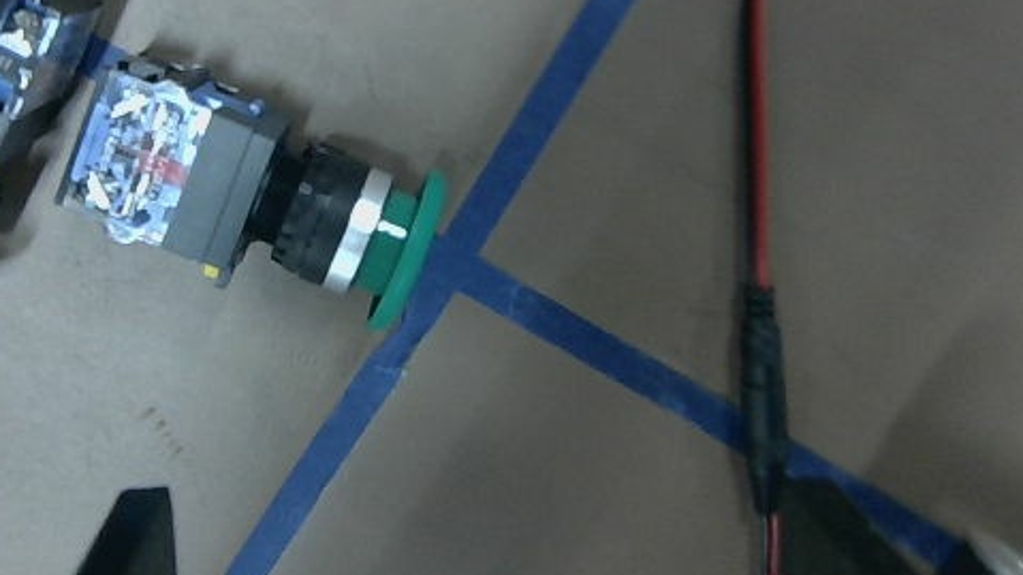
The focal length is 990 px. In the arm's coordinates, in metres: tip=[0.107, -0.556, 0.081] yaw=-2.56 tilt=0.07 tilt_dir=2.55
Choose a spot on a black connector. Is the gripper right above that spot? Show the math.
Black connector: pixel (761, 338)
Where the gripper would land: (433, 317)
Offset right in the image: about 0.081 m
Offset up in the image: about -0.006 m
Image right, in the arm's axes = (cos(yaw), sin(yaw)) = (cos(-2.56), sin(-2.56)) = (-0.836, -0.549)
Image up, in the arm's axes = (-sin(yaw), cos(yaw)) = (0.549, -0.836)
Move = offset right * image right + offset up * image up = 0.081 * (-0.836, -0.549) + (-0.006) * (0.549, -0.836) = (-0.071, -0.039) m
Target = tip + move = (0.107, -0.556) + (-0.071, -0.039) = (0.036, -0.595) m
Distance to move = sqrt((-0.071)^2 + (-0.039)^2) = 0.081 m
Lined up (within 0.02 m)? 0.081 >= 0.02, so no
